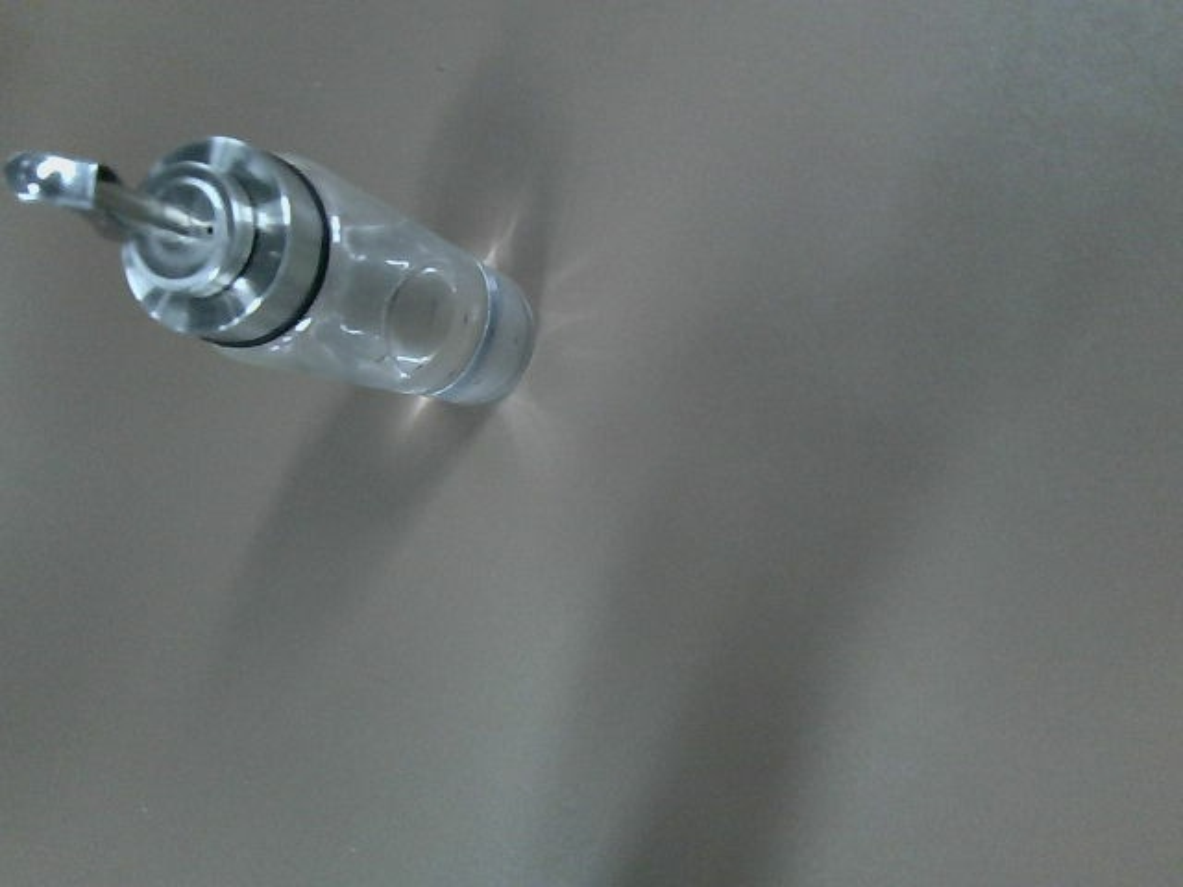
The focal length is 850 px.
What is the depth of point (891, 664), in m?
0.326
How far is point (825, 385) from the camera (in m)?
0.335
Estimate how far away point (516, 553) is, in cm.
36.7
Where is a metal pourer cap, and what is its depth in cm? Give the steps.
Pixel: (224, 235)
Opposite edges: (126, 271), (240, 142)
Span in pixels = √((240 - 126)² + (271 - 142)²) = 172 px
Physical span ≈ 4.4 cm
Depth = focal length · physical span / span in pixels = 850 · 4.4 / 172 = 21.7 cm
